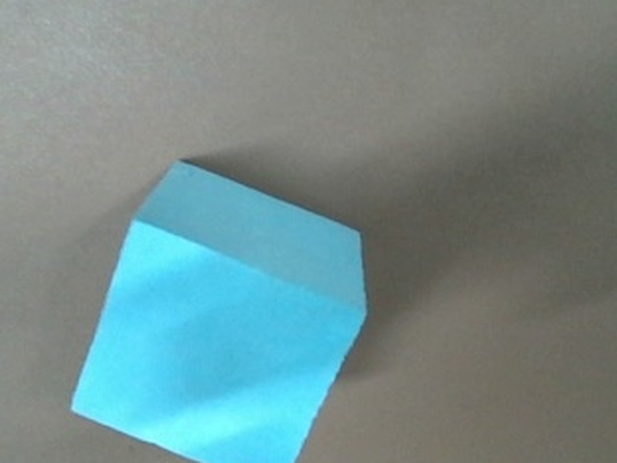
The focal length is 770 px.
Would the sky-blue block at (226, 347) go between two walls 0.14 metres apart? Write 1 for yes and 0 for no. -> 1
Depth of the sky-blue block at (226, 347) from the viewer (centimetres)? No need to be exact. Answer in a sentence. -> In camera coordinates, the sky-blue block at (226, 347) has a depth of 19 centimetres.
